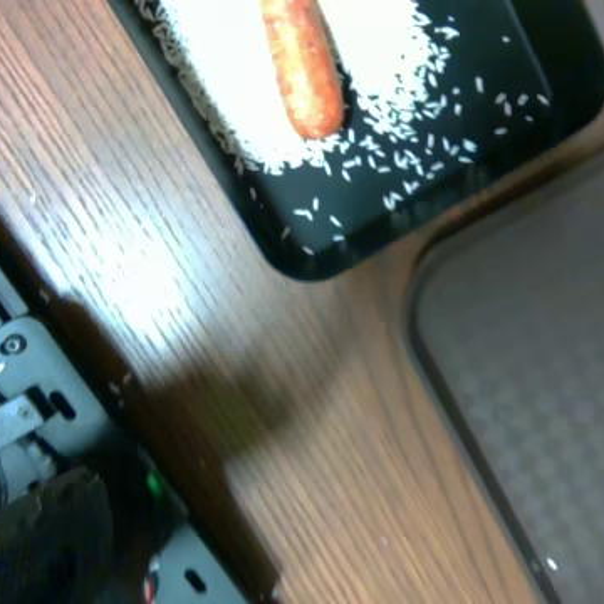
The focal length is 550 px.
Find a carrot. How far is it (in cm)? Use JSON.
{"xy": [299, 69], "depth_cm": 24.4}
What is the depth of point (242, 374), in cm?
29.0
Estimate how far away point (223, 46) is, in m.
0.260
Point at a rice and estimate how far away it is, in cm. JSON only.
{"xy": [378, 76], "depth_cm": 27.3}
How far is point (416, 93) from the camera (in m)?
0.278
